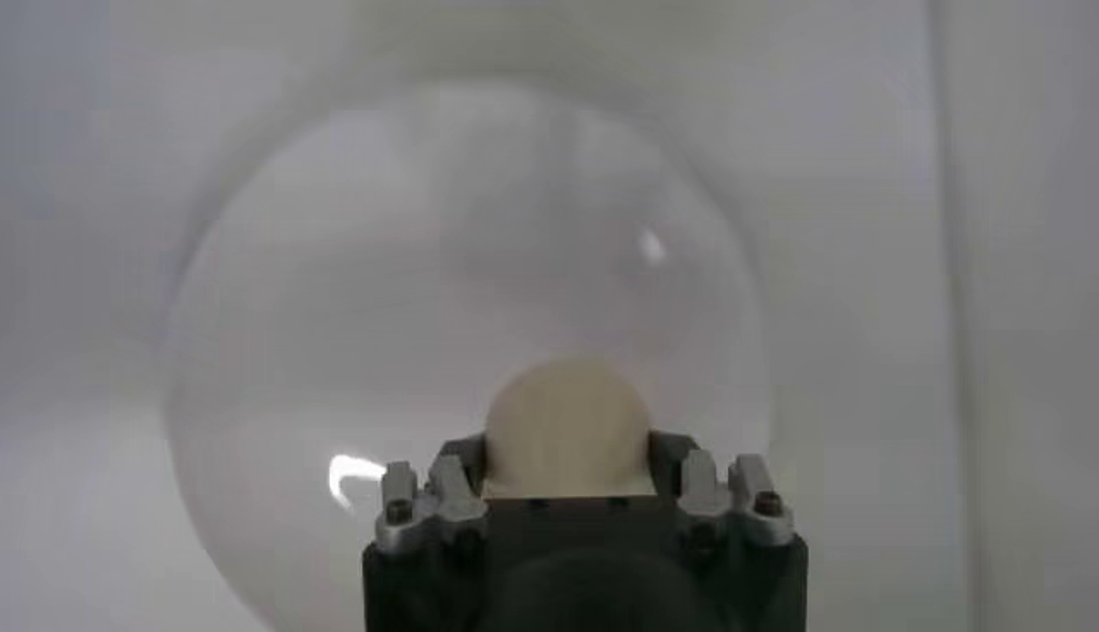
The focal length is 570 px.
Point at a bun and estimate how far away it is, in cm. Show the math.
Position in the image: (567, 426)
Endpoints: (485, 429), (650, 426)
Apparent size = √((650 − 485)² + (429 − 426)²) = 165 px
Actual size ≈ 6.7 cm
Depth = focal length × actual size ÷ apparent size = 570 × 6.7 ÷ 165 = 23.1 cm
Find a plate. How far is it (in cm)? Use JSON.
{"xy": [308, 346], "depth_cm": 30.3}
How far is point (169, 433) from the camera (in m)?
0.301
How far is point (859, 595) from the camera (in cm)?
34.1
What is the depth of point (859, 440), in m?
0.347
